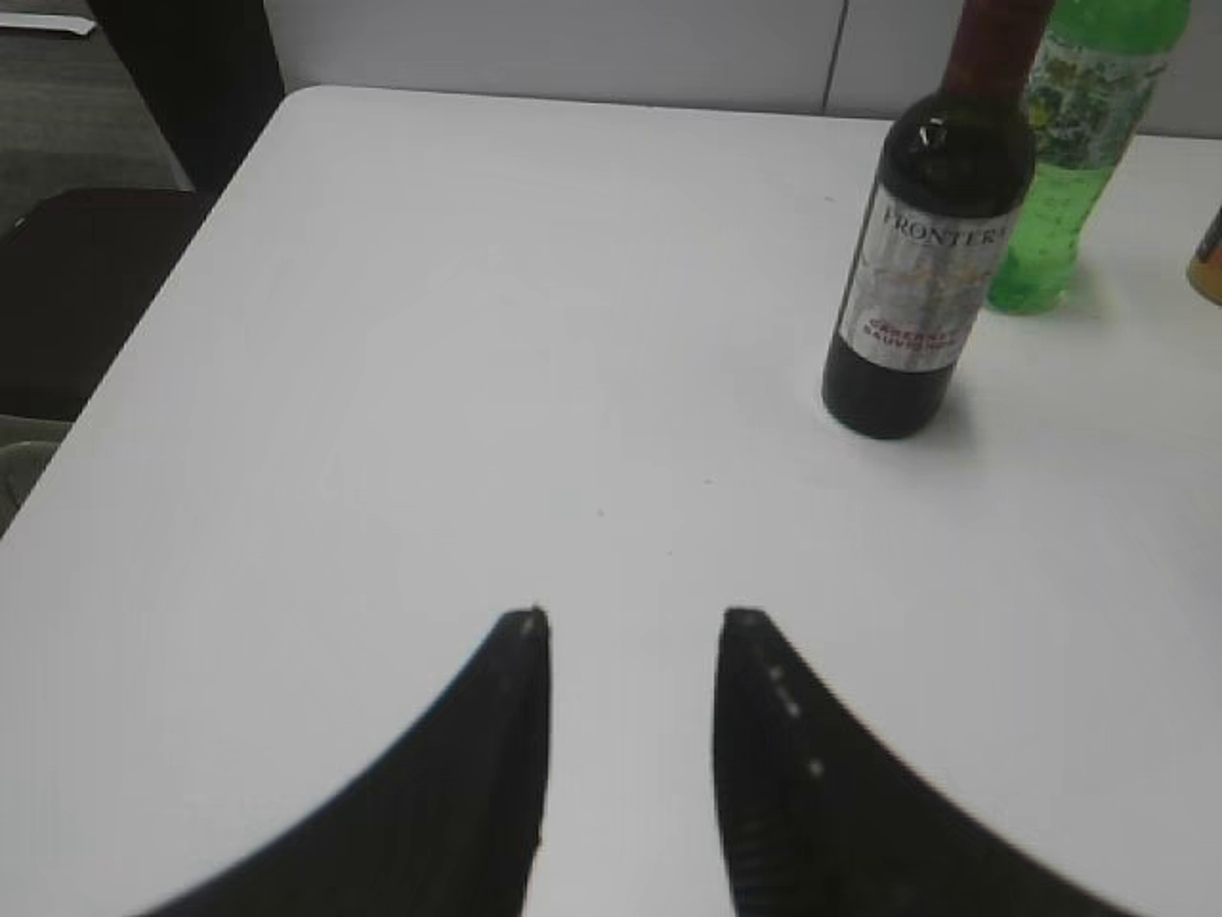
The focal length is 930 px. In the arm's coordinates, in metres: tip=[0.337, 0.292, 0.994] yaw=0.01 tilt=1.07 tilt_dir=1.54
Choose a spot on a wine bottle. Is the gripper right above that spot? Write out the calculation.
Wine bottle: pixel (957, 163)
Where the gripper would land: below the picture
Gap right in the picture ≈ 0.128 m
Gap up in the picture ≈ 0.252 m
Picture right, in the arm's axes = (cos(yaw), sin(yaw)) = (cos(0.01), sin(0.01)) = (1.000, 0.010)
Picture up, in the arm's axes = (-sin(yaw), cos(yaw)) = (-0.010, 1.000)
Move = gap right · picture right + gap up · picture up = 0.128 · (1.000, 0.010) + 0.252 · (-0.010, 1.000) = (0.125, 0.253) m
Goal = tip + move = (0.337, 0.292) + (0.125, 0.253) = (0.462, 0.545) m
Distance to move = √(0.125² + 0.253²) = 0.282 m
Lined up (within 0.02 m)? 0.282 ≥ 0.02, so no
